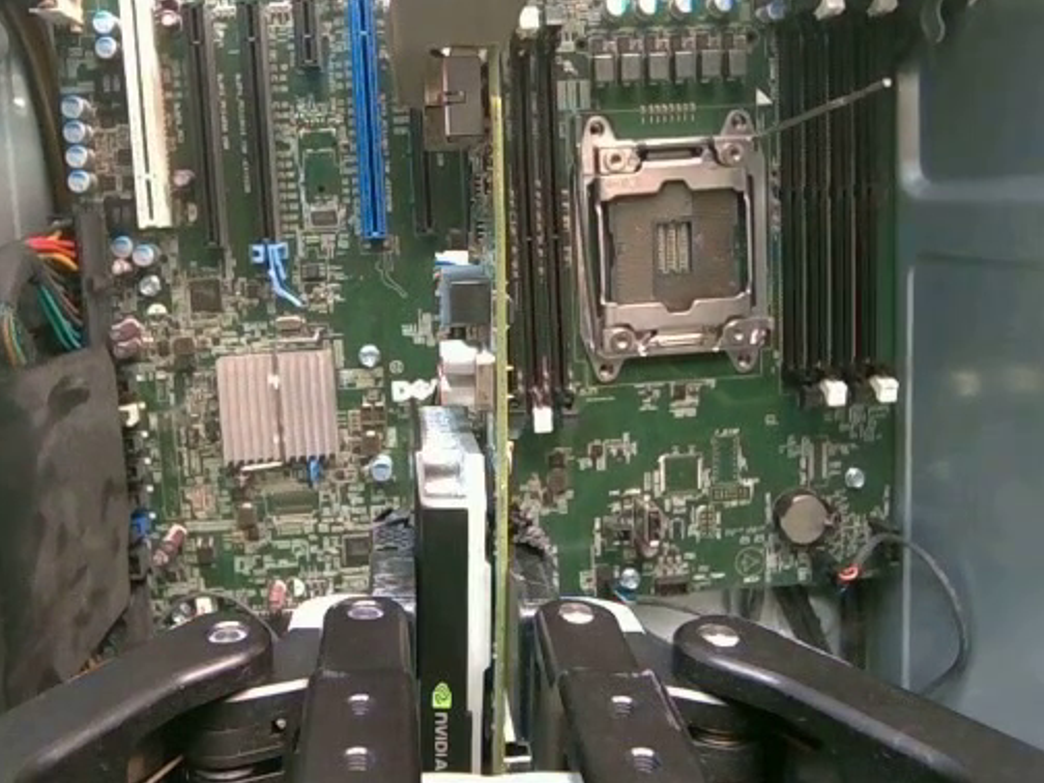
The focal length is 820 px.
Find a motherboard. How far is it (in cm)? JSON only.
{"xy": [697, 253], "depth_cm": 31.9}
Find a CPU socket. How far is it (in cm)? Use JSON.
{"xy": [674, 208], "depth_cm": 31.6}
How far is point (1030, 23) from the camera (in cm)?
25.6
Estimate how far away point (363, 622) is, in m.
0.105
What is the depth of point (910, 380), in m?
0.322
